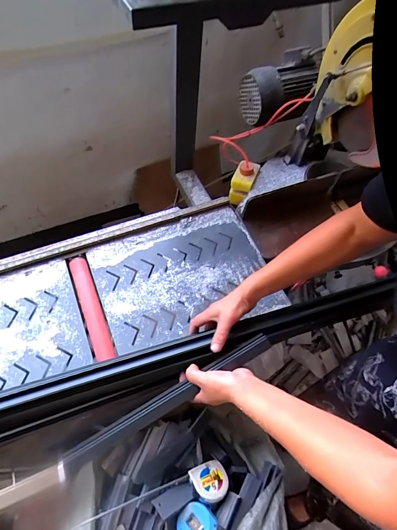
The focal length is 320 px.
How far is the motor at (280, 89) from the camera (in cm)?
88.4
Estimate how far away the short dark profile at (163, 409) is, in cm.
54.0
